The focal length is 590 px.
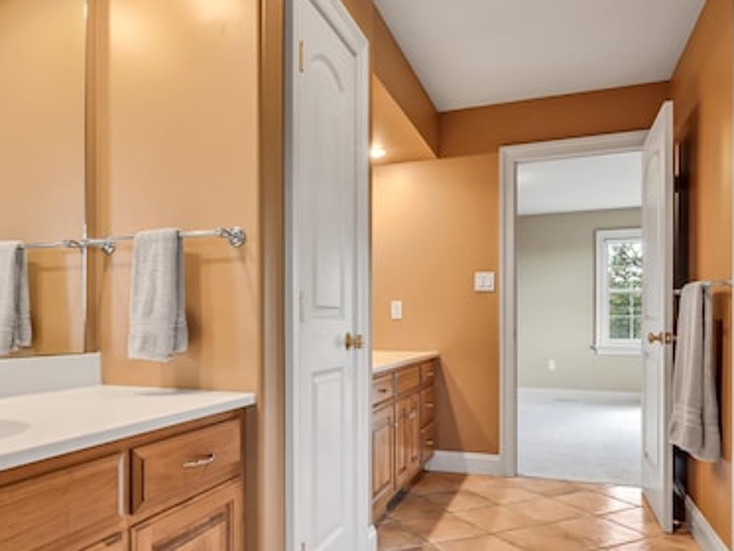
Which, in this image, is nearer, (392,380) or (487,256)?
(392,380)

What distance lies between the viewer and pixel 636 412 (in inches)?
261

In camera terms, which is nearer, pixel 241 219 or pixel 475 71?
pixel 241 219

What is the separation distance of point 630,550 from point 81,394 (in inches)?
92.2

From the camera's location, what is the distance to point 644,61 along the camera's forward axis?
11.0 feet

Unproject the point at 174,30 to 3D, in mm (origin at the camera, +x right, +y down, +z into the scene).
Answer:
(-555, -691, 1725)

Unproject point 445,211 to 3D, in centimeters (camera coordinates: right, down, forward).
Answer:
(51, -41, 399)

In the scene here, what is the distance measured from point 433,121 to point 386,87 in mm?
1119

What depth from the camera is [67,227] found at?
1.73 m

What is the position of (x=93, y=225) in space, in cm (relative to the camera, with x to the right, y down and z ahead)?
(-83, -15, 176)

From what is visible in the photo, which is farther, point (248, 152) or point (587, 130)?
point (587, 130)

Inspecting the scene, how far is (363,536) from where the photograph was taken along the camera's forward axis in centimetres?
222

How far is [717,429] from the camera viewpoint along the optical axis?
2.35 meters

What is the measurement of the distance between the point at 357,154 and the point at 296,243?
740 mm

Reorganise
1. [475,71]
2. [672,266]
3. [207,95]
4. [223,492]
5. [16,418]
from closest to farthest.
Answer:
[16,418]
[223,492]
[207,95]
[672,266]
[475,71]

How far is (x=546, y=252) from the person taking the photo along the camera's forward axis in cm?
795

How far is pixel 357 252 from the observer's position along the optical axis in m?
2.28

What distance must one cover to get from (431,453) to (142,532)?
9.34 feet

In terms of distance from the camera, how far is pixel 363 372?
7.40ft

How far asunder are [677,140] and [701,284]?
3.48 feet

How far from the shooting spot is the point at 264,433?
1.53 meters

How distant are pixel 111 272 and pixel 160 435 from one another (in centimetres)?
72

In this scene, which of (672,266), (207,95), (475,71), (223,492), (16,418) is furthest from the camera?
(475,71)
